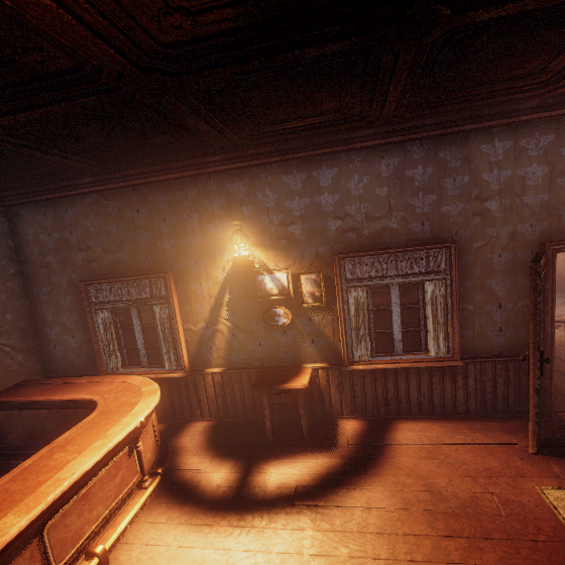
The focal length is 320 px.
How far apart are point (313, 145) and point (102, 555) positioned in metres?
4.87

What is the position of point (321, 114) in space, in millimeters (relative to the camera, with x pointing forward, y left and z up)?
(3424, -410, 1746)

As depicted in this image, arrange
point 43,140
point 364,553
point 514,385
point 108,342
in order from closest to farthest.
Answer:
point 364,553, point 43,140, point 514,385, point 108,342

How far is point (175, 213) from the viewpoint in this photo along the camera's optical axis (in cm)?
483

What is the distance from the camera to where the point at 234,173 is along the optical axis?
4.57 meters

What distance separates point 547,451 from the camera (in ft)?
11.6

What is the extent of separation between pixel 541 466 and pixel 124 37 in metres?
5.21

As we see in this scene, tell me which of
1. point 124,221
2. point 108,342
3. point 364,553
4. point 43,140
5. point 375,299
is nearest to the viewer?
point 364,553

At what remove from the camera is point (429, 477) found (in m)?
3.38

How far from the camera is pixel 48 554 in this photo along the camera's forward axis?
2.48 m

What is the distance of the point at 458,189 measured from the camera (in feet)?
13.3

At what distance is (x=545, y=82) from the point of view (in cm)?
320

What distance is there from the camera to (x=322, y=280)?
4504 mm

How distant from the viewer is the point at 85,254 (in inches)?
205

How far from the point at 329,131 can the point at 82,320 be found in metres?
4.80

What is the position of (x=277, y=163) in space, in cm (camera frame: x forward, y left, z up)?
(444, 5, 160)

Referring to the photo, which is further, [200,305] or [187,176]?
[200,305]

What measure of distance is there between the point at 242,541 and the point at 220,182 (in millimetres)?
4211

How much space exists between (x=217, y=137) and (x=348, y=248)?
2.13 meters

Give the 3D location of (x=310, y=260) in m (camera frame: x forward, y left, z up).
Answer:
(4.54, -0.40, 0.30)

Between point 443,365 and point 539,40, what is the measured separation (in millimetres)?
3458

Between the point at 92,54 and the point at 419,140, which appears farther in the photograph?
the point at 419,140

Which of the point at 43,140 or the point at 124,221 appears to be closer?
the point at 43,140
